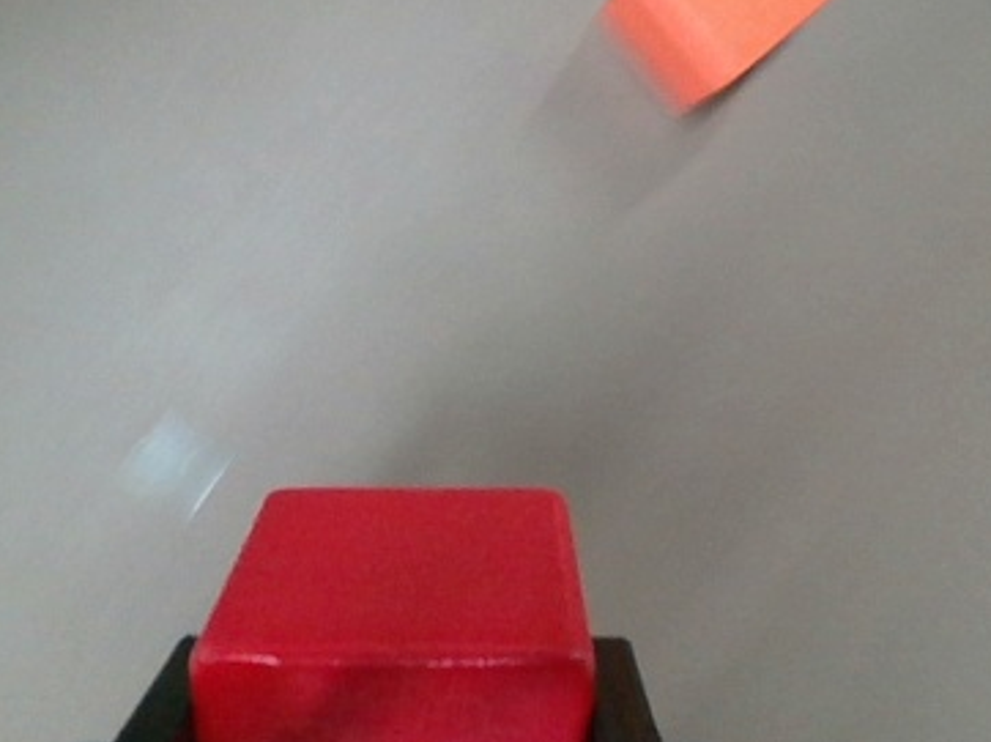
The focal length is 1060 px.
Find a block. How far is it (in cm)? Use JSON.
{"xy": [395, 647], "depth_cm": 13.0}
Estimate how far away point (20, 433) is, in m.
0.362
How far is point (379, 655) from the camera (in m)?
0.129
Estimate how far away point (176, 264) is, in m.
0.371
